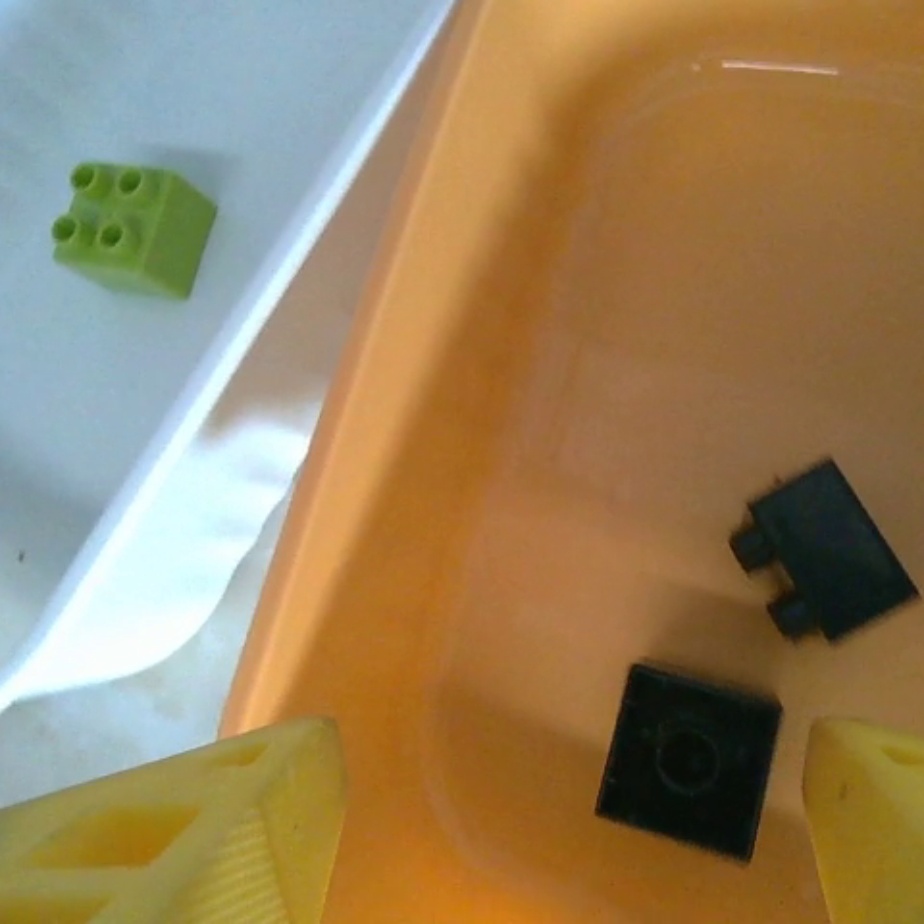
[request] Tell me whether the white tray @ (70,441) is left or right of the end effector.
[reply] left
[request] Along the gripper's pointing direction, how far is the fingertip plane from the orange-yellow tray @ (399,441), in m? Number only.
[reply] 0.074
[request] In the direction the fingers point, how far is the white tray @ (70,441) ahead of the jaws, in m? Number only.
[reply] 0.137
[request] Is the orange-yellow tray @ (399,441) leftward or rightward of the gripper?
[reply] left
